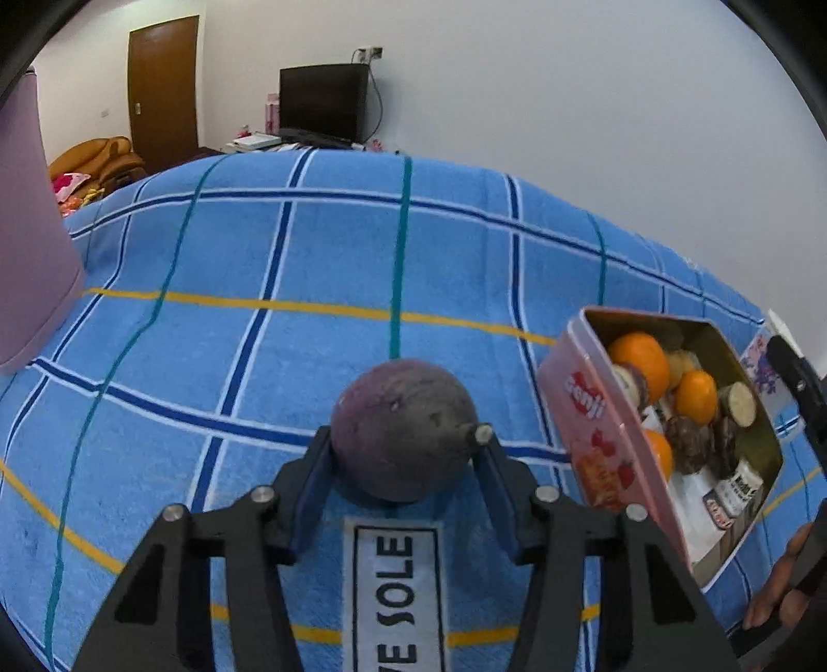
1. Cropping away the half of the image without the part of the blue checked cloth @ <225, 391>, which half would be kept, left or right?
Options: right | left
left
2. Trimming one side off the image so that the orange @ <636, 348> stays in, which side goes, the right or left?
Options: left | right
left
